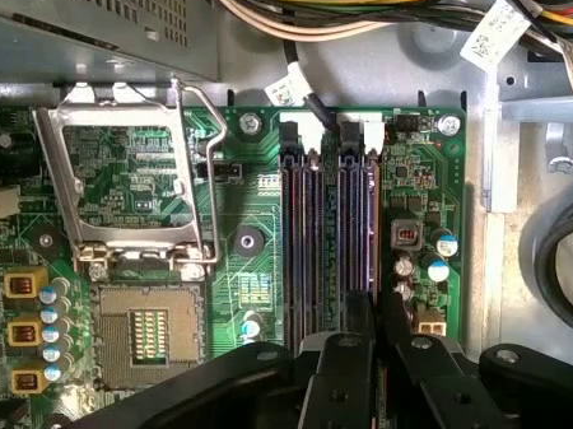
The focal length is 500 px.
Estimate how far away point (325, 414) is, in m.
0.08
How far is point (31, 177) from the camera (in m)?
0.18
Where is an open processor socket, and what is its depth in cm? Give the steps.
Location: (149, 331)
Opposite edges: (97, 338), (202, 336)
Size in pixels = sqrt((202 - 97)**2 + (338 - 336)**2) = 105 px
True size ~ 3.9 cm
Distance from the camera = focal length * true size / size in pixels = 500 * 3.9 / 105 = 18.6 cm
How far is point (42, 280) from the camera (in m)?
0.18
